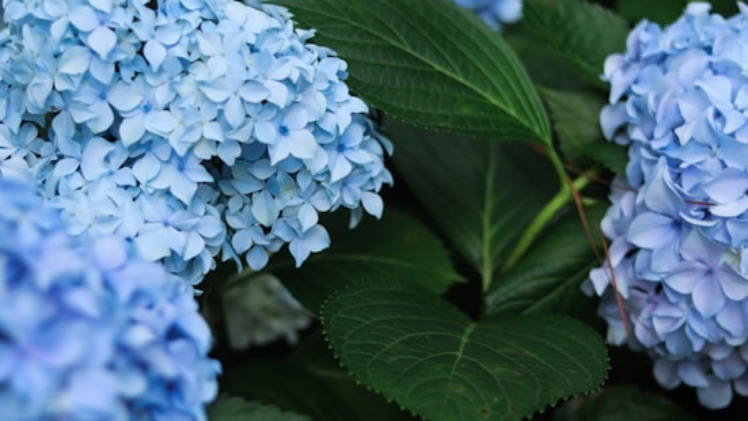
the green stem at [546, 211] aperture needed:
6 mm.
camera-to-green leaf at [460, 356] distance:
689 mm.
